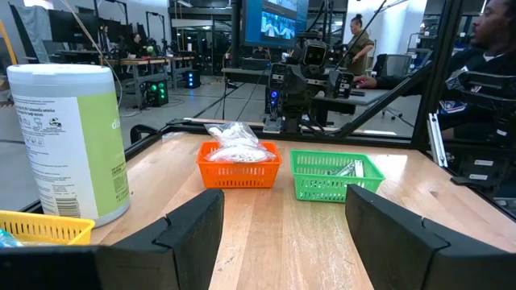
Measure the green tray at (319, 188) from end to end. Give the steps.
Real size ≈ 14.4 cm
Opposite edges: (294, 174), (383, 180)
Size in the image = √((383 − 294)² + (180 − 174)²) = 89 px
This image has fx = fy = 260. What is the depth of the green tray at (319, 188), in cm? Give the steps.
Depth = focal length × real size / size in the image = 260 × 14.4 / 89 = 42.1 cm
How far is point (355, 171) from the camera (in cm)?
50.9
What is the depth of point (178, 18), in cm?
465.2
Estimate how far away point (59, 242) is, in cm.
29.6
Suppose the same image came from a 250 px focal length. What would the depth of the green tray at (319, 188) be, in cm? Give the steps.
Depth = focal length × real size / size in the image = 250 × 14.4 / 89 = 40.4 cm
